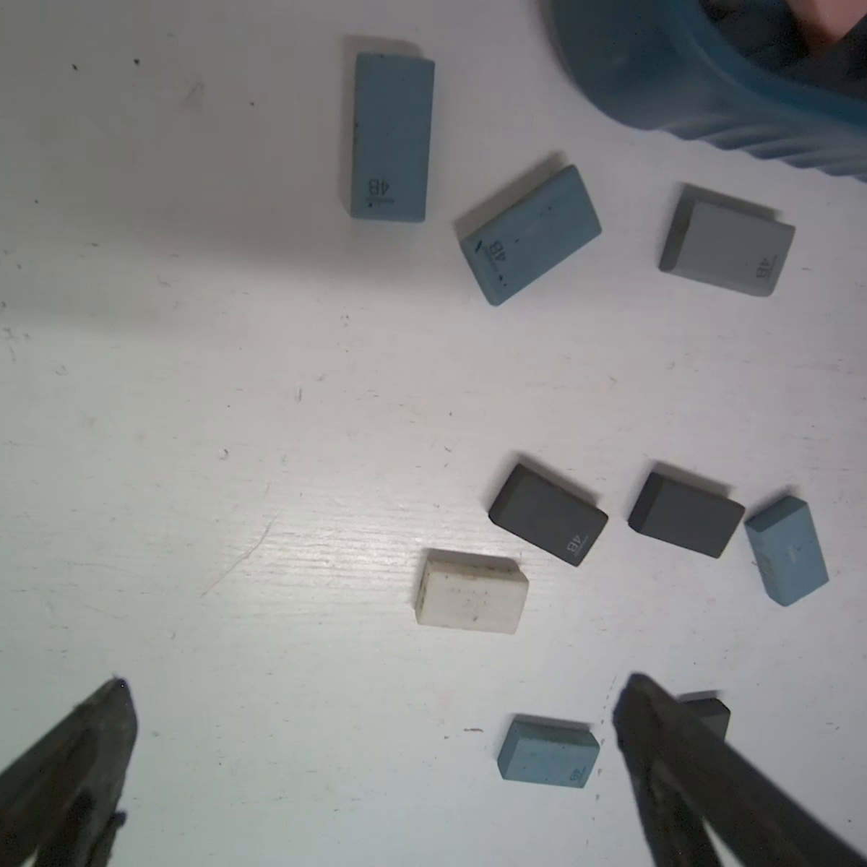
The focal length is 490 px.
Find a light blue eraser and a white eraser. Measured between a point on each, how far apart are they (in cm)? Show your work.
Light blue eraser: at (784, 537), depth ≈ 21.8 cm
White eraser: at (470, 597), depth ≈ 20.4 cm
Offset across the image ≈ 14.5 cm
Depth offset = 21.8 - 20.4 = 1.4 cm
Straight-line distance = sqrt(offset across the image^2 + depth offset^2) = sqrt(14.5^2 + 1.4^2) = 14.6 cm
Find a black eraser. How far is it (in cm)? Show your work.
Location: (538, 510)
Opposite edges: (501, 490), (592, 541)
Apparent size = sqrt((592 - 501)^2 + (541 - 490)^2) = 104 px
Real size ≈ 4.5 cm
Distance = focal length * real size / apparent size = 490 * 4.5 / 104 = 21.2 cm
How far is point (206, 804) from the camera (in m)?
0.22
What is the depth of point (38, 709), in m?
0.20
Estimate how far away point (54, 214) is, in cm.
15.7
